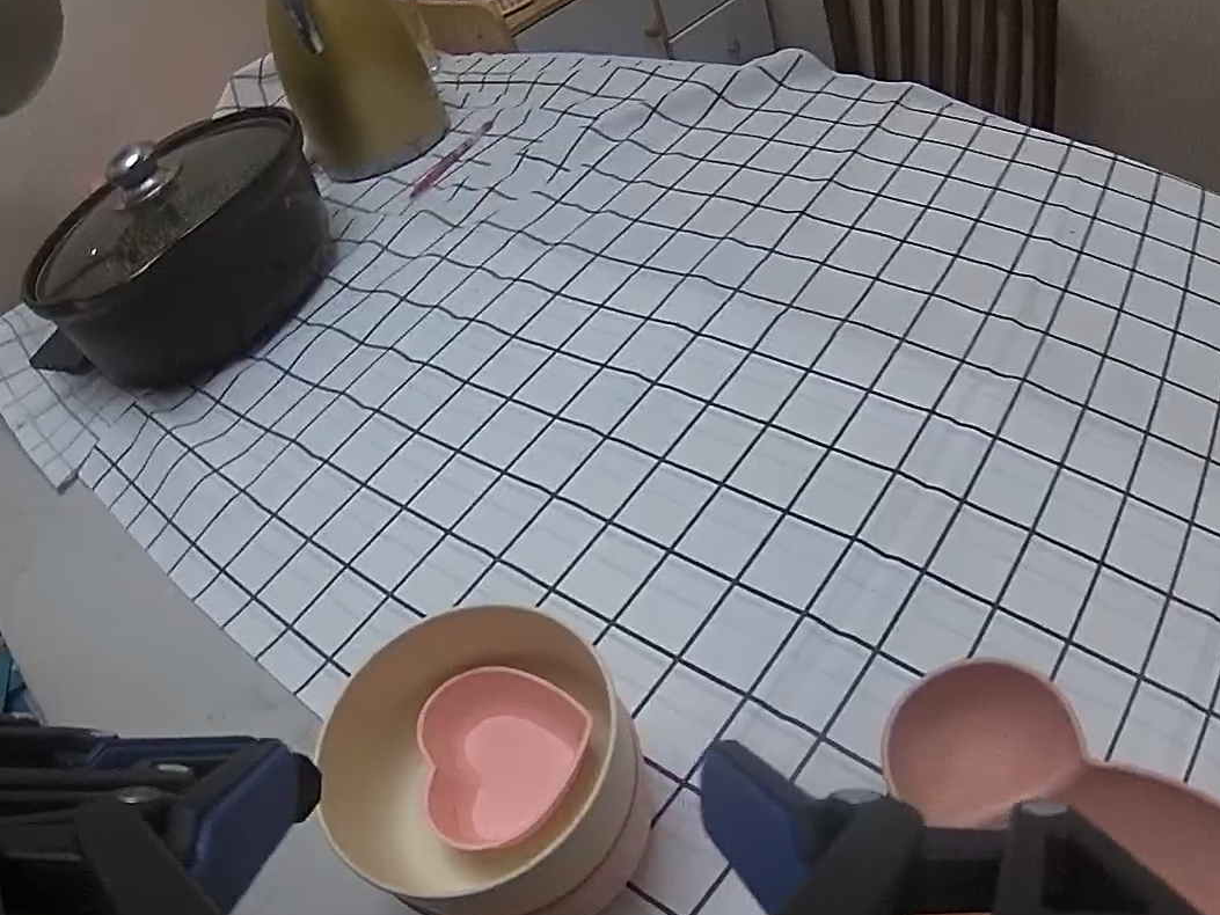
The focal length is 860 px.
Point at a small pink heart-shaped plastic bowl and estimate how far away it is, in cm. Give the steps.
Location: (504, 765)
Endpoints: (497, 666), (517, 841)
Size in the image = √((517 - 497)² + (841 - 666)²) = 176 px
True size ≈ 6.9 cm
Depth = focal length × true size / size in the image = 860 × 6.9 / 176 = 33.7 cm
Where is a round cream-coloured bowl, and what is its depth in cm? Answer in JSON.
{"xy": [380, 784], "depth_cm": 32.1}
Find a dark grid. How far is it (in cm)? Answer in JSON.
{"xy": [811, 415], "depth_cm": 44.0}
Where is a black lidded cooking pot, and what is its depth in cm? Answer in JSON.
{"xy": [183, 276], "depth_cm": 56.8}
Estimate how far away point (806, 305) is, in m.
0.491
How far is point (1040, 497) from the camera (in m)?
0.363
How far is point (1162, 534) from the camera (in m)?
0.326
